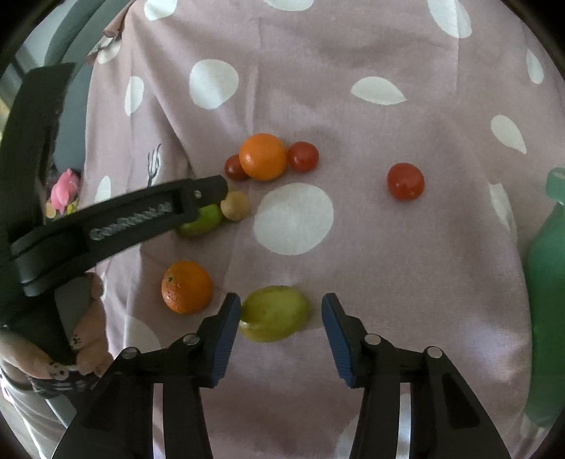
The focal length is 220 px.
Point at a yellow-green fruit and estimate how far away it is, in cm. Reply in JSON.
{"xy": [273, 313], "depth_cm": 11.2}
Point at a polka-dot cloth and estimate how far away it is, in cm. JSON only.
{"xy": [353, 247], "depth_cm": 14.9}
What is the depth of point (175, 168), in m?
0.198
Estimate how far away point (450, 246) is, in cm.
11.9
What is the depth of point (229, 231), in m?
0.190
